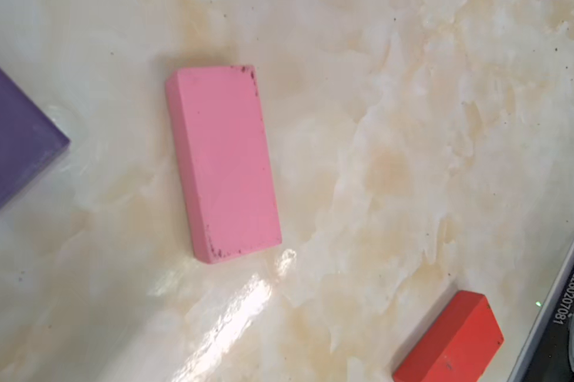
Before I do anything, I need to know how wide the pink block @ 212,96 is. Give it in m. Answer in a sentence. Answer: The physical width of the pink block @ 212,96 comes out to 0.031 m.
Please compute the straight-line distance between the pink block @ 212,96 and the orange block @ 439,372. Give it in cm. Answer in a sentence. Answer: Taking depth into account, the pink block @ 212,96 and the orange block @ 439,372 are 15.2 cm apart.
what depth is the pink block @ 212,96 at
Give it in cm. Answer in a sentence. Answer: The range from the camera to the pink block @ 212,96 is 13.0 cm.
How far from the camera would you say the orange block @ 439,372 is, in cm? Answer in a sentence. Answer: From where the picture was taken, the orange block @ 439,372 is about 18.1 cm away.
